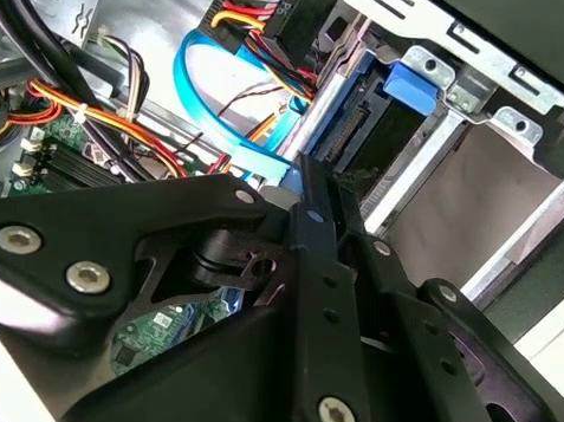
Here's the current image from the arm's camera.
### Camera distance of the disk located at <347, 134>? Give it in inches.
6.4

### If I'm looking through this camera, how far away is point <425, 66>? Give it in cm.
14.5

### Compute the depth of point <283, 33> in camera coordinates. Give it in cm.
11.8

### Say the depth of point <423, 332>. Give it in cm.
8.9

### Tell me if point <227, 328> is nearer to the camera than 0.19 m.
yes

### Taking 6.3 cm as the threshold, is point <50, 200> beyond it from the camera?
yes

